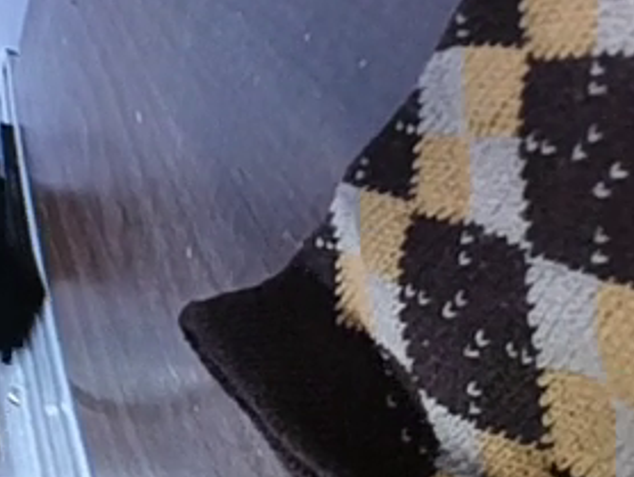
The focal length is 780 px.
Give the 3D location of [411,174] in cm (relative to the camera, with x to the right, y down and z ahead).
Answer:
(1.3, -0.9, 10.9)

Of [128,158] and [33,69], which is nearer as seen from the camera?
[128,158]

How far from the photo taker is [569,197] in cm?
8.4

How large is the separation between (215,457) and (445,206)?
0.338 ft

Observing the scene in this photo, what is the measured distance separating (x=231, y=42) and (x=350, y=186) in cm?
7.7

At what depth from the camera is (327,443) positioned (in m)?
0.111

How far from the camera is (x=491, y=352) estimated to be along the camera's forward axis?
3.72 inches

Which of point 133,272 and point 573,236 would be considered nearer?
point 573,236

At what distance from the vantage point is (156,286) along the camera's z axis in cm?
22.1

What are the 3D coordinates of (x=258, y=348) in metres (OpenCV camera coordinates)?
(-0.009, 0.018, 0.124)

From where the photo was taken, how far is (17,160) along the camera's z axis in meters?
0.500

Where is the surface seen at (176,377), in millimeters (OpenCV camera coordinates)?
(-37, 37, 201)

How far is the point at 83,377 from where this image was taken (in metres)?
0.297

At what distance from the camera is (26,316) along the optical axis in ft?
0.349

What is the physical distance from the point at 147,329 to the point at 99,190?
84mm

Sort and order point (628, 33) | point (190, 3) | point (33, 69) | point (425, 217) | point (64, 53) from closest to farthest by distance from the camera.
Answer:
1. point (628, 33)
2. point (425, 217)
3. point (190, 3)
4. point (64, 53)
5. point (33, 69)

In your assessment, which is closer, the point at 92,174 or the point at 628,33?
the point at 628,33

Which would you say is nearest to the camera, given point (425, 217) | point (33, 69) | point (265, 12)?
point (425, 217)

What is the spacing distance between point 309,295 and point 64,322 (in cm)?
23.3

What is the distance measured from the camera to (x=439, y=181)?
0.339 ft

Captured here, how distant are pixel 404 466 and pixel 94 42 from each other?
26.4 centimetres

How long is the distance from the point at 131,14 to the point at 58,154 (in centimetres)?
12.7

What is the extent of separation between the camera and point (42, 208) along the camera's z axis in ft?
1.314
